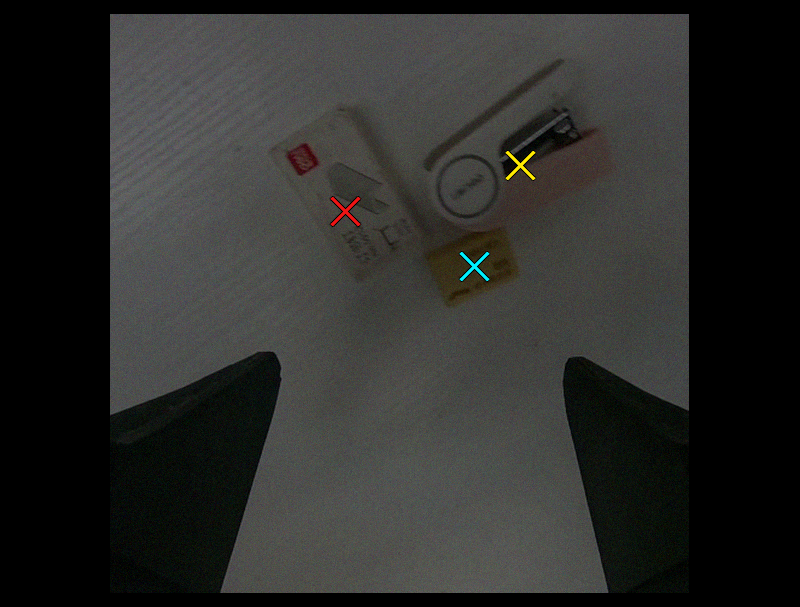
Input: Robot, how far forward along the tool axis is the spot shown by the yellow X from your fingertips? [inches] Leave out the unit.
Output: 2.3
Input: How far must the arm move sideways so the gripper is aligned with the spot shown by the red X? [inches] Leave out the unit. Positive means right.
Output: -1.0
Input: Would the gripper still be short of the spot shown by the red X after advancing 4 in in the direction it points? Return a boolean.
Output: false
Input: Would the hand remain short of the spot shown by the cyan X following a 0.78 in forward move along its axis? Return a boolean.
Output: true
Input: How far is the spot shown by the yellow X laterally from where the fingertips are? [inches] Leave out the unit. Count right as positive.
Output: 1.4
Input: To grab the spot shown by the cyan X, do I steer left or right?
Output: right
